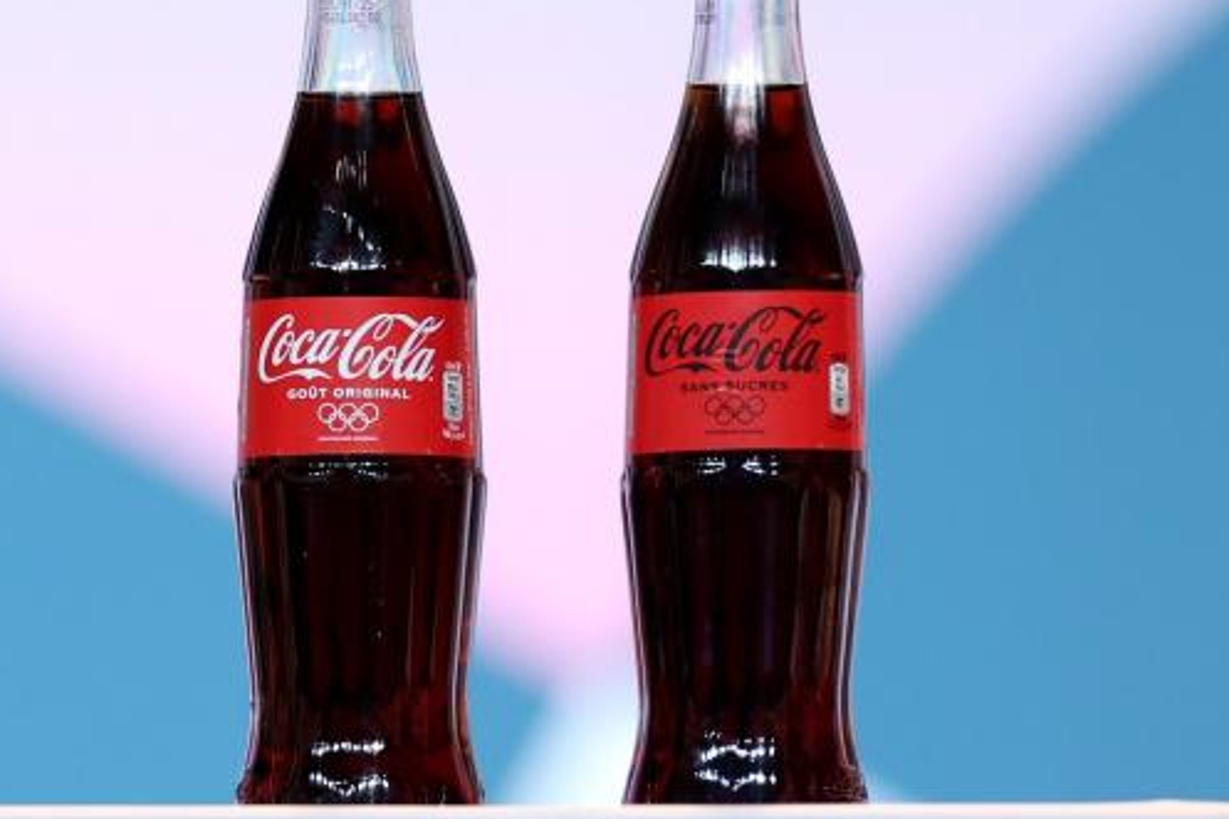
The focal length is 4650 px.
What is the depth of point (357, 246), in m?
1.22
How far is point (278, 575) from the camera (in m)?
1.24
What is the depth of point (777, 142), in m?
1.24
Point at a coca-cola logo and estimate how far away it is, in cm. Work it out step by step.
Location: (352, 350)
Edges: (258, 355), (436, 347)
Size in the image = sqrt((436 - 258)^2 + (355 - 347)^2) = 178 px
True size: about 4.5 cm
Depth = focal length * true size / size in the image = 4650 * 4.5 / 178 = 117.6 cm
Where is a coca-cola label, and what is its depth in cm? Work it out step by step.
Location: (359, 379)
Edges: (248, 379), (478, 377)
Size in the image = sqrt((478 - 248)^2 + (379 - 377)^2) = 230 px
True size: about 5.8 cm
Depth = focal length * true size / size in the image = 4650 * 5.8 / 230 = 117.3 cm
